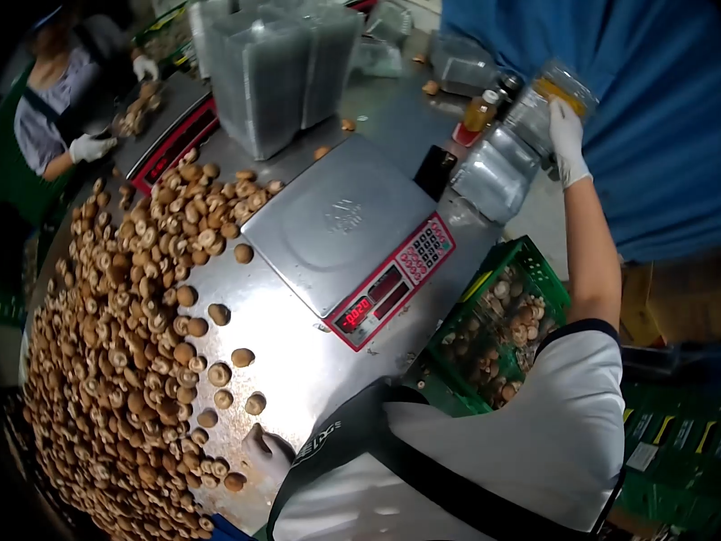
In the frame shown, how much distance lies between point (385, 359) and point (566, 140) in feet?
1.691

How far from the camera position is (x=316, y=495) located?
0.219 metres

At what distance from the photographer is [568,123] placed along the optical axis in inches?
11.55

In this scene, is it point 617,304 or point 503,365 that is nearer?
point 617,304

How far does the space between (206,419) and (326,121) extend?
76.0cm

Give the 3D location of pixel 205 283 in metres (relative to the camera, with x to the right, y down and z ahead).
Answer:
(-0.337, 0.028, 0.532)

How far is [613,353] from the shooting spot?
184 mm

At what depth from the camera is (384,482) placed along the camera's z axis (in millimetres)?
201

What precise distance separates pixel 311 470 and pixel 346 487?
0.076m

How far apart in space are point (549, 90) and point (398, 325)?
0.702 metres

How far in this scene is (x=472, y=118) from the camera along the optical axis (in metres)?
0.549

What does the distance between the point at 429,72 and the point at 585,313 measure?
82.2 cm

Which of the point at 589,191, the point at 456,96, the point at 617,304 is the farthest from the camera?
the point at 456,96

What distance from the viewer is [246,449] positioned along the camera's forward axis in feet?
1.446

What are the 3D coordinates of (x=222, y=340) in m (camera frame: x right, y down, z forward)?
(-0.292, 0.146, 0.517)

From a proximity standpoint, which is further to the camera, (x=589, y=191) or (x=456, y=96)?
(x=456, y=96)

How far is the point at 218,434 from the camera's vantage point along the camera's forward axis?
47.2 cm

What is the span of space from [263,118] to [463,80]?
53.7 cm

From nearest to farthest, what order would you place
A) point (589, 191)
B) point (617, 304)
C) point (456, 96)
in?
point (617, 304)
point (589, 191)
point (456, 96)

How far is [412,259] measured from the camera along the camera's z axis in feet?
1.689

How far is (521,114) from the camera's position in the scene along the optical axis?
0.559 metres

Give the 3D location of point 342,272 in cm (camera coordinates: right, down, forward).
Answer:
(-2.9, 0.4, 45.7)
